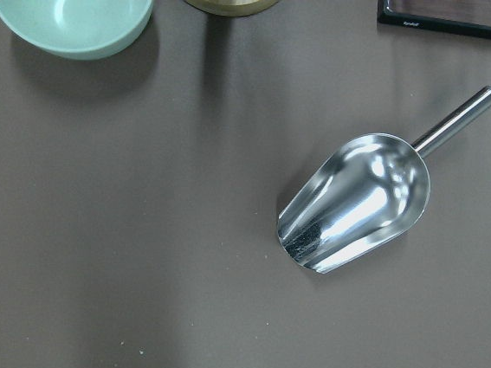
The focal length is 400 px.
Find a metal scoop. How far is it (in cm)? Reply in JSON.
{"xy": [364, 198], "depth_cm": 37.9}
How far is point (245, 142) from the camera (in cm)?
39.4
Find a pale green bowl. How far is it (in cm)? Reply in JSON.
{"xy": [75, 29], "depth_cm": 37.1}
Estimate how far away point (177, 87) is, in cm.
39.0
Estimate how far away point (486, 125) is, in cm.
42.5
